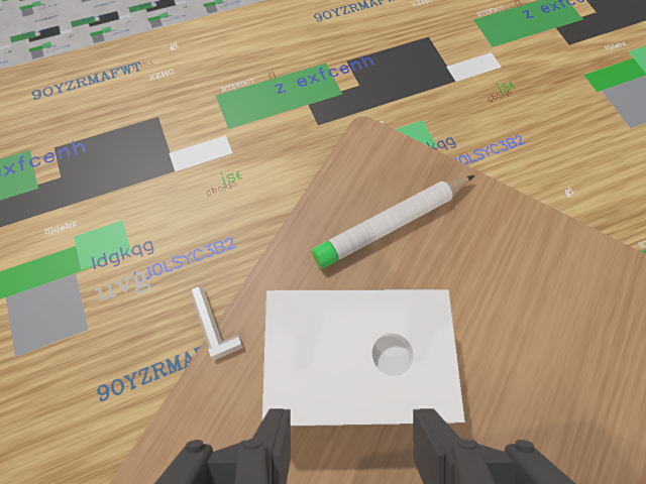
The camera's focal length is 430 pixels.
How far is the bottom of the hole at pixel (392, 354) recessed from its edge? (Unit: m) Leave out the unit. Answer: 0.009
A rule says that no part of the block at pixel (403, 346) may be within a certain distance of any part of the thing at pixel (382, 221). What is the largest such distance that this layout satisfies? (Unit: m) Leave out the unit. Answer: 0.021
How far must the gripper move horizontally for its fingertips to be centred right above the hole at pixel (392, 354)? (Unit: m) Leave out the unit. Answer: 0.038
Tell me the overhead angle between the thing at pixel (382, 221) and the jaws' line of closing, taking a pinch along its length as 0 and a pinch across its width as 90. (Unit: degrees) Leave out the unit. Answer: 30
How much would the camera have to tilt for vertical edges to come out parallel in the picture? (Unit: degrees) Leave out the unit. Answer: 69
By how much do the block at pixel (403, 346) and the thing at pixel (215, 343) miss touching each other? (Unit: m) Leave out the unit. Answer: 0.015
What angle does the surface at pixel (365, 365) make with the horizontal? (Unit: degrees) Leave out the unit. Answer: 0
